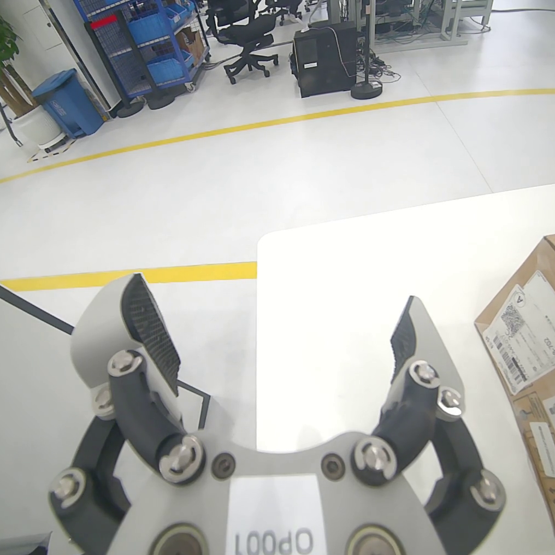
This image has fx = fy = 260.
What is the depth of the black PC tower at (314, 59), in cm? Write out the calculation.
Real size ≈ 50.7 cm
Opposite edges: (291, 59), (355, 59)
Size in pixels = 355 - 291 = 64 px
Distance = focal length * real size / size in pixels = 260 * 50.7 / 64 = 206.0 cm
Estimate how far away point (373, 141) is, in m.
1.680
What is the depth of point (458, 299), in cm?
35.9
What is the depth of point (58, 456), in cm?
36.7
